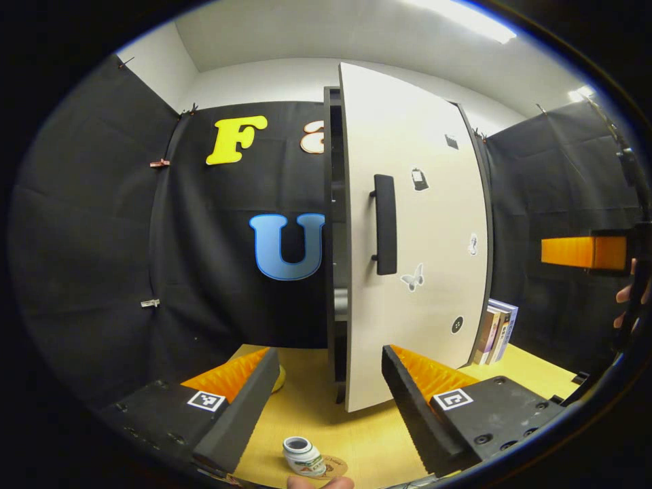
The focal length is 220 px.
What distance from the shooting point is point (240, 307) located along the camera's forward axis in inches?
33.60

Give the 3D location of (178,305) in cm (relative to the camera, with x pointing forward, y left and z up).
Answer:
(80.4, 68.5, -32.0)

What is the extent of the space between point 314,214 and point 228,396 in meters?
0.842

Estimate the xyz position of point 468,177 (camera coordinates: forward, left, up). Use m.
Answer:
(0.367, -0.301, 0.162)

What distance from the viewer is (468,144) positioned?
0.385m

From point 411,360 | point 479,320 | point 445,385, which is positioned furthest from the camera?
point 479,320

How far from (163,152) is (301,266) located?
0.980 metres

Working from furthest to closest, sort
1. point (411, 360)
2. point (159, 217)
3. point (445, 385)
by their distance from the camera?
1. point (159, 217)
2. point (411, 360)
3. point (445, 385)

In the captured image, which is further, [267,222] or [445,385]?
[267,222]

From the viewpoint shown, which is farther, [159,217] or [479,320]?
[159,217]

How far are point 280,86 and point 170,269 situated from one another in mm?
1270

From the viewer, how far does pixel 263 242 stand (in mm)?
867

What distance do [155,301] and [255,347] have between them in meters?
0.527

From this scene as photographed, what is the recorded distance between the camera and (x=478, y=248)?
36.9 cm

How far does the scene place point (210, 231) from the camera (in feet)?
2.779

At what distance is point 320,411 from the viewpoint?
0.428 meters

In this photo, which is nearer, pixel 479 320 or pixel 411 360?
pixel 411 360

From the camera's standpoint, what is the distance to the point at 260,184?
877 mm

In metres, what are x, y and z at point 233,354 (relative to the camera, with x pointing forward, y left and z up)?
(0.843, 0.443, -0.589)

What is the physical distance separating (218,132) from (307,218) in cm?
70.9

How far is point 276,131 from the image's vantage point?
2.950 feet

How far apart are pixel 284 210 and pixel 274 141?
39.4 centimetres

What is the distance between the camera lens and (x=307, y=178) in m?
0.895
